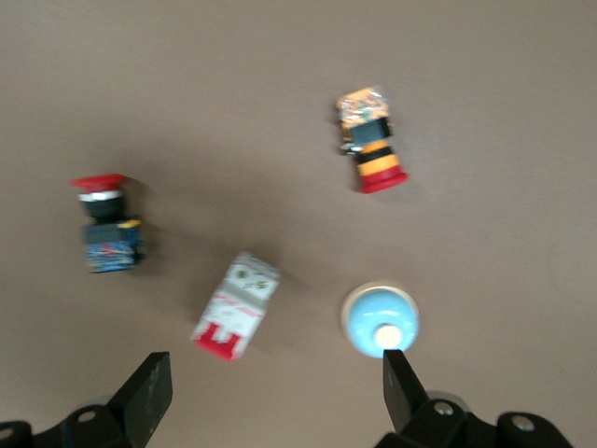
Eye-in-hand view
The distance from the camera to the orange-and-black stop button located at 370,140 is 0.273 m.
By my estimate, the red-capped push button located at 108,224 is 0.283 m from the camera.
The Euclidean distance from the white-and-red circuit breaker located at 237,305 to the red-capped push button located at 108,224 measures 0.123 m.
Weighing the white-and-red circuit breaker located at 237,305 against pixel 378,393 for camera distance, the nearer is the white-and-red circuit breaker located at 237,305.
Along the camera's viewing axis, pixel 281,103 is 0.294 m out.
